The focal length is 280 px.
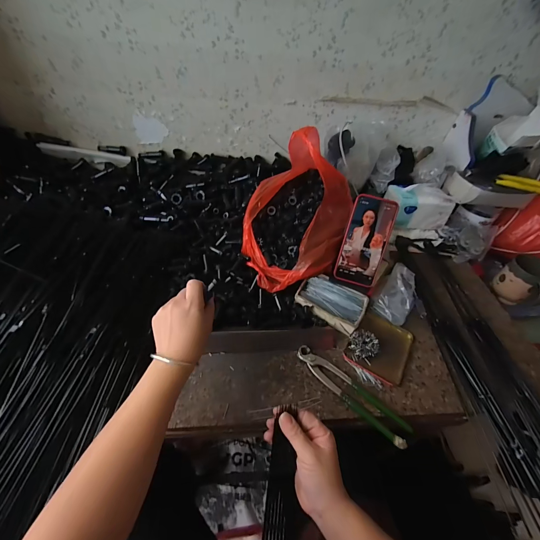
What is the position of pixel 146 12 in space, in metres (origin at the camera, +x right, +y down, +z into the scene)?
(-0.246, -0.513, 0.551)

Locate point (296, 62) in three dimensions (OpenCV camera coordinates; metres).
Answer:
(0.060, -0.474, 0.631)

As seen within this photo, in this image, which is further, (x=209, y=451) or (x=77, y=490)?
(x=209, y=451)

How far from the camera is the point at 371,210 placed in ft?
1.681

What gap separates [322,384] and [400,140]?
715mm

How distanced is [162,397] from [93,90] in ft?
2.323

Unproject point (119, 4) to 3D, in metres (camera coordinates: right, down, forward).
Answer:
(-0.291, -0.514, 0.535)

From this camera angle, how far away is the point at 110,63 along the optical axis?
60.5cm

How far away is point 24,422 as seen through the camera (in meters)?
0.348

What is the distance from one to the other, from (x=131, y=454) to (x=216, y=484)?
0.905 meters

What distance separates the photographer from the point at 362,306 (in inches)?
21.47

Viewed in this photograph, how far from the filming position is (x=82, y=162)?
728 millimetres

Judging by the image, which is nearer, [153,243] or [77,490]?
[77,490]

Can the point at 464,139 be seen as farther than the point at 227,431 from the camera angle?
Yes

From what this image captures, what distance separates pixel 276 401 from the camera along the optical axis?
43.4cm

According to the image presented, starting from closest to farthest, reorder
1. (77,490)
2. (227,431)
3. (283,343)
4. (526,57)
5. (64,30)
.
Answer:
(77,490)
(227,431)
(283,343)
(64,30)
(526,57)

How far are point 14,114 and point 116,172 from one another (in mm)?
241

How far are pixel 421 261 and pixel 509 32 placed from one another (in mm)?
548

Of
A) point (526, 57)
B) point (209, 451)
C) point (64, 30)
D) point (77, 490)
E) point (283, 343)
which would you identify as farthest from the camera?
point (209, 451)

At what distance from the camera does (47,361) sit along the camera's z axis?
38.2cm

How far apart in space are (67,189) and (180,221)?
29.6cm

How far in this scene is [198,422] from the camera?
40.4 cm

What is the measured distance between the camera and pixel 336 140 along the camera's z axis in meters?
0.648
